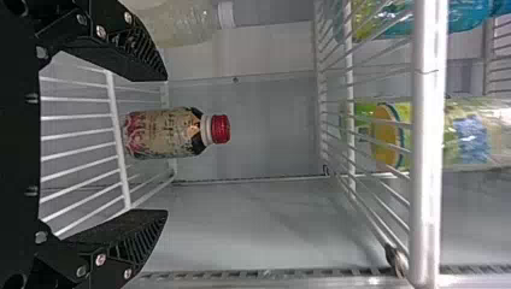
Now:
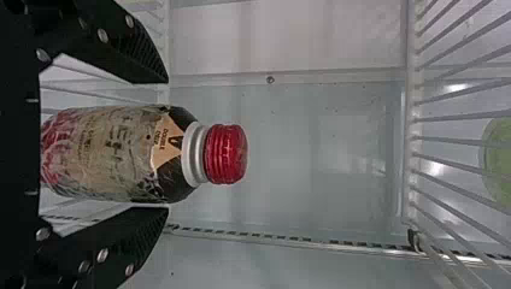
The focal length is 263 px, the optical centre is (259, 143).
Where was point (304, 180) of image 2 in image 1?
[263, 143]
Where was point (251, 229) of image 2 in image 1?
[232, 176]
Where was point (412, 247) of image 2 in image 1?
[324, 173]
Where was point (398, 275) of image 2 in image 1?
[314, 186]
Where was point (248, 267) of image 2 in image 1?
[234, 192]
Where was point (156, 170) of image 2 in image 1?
[190, 138]
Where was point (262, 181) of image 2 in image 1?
[236, 146]
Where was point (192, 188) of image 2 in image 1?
[204, 147]
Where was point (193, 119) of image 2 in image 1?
[202, 113]
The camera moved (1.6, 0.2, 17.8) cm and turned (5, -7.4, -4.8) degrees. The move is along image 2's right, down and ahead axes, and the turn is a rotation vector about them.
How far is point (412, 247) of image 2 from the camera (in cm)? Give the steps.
In image 1: (324, 173)
Lens distortion: small
Without the rotation = (324, 173) rotated by (-5, 7.4, 4.8) degrees = (359, 205)
Shift in x = 359 - 412 = -53 px
Pixels from centre = 359 - 259 = 100 px
Depth = (focal length * move right - pixels from centre * move ahead) / shift = (263 * 1.6 - 100 * 17.8) / (-53) = (420.8 - 1780) / (-53) = -1359.2 / (-53) = 25.6 cm
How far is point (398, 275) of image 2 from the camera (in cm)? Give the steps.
In image 1: (314, 186)
Lens distortion: small
Without the rotation = (314, 186) rotated by (-5, 7.4, 4.8) degrees = (347, 218)
Shift in y = 218 - 275 = -57 px
Pixels from centre = 218 - 143 = 75 px
Depth = (focal length * move down - pixels from centre * move ahead) / shift = (263 * 0.2 - 75 * 17.8) / (-57) = (52.6 - 1335) / (-57) = -1282.4 / (-57) = 22.5 cm
